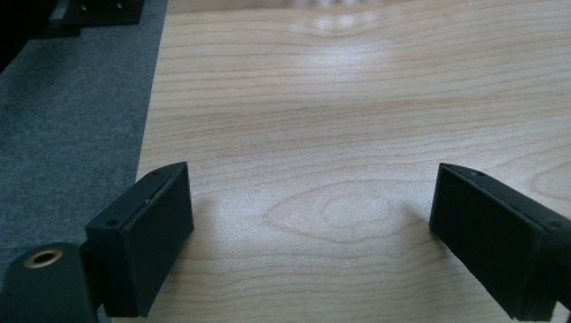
Question: how far away is the spot at 113,296 from the camera in this shot
Report lengths in metres. Reply in plain English.
Answer: I'd estimate 0.06 meters.

Question: Say which is more distant from the camera: the spot at 0,131 or the spot at 284,59. Reply in plain English.
Answer: The spot at 0,131 is farther.

Question: Depth estimate for the spot at 10,106, please. Report lengths in metres. Reply in plain English.
Answer: Around 0.96 meters.

Question: How much extra depth does the spot at 112,131 have over the spot at 305,108? Report lengths in metres. Reply in plain English.
Answer: Estimated 0.79 meters.

Question: What's the distance from my viewpoint to the spot at 243,181? Report lengths in metres. Reply in plain English.
Answer: Its depth is about 0.11 meters.

